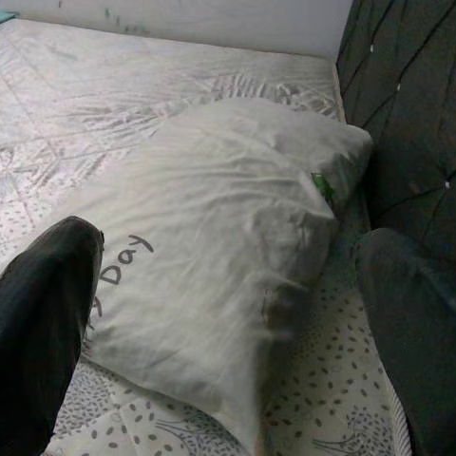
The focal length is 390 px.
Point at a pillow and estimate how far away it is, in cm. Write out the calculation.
Pixel: (215, 189)
Edges: (66, 200), (305, 291)
Size in pixels = sqrt((305 - 66)**2 + (291 - 200)**2) = 256 px
Physical size ~ 30.5 cm
Depth = focal length * physical size / size in pixels = 390 * 30.5 / 256 = 46.5 cm
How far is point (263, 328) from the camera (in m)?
0.359
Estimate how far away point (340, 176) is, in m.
0.550
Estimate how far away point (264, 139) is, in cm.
52.5
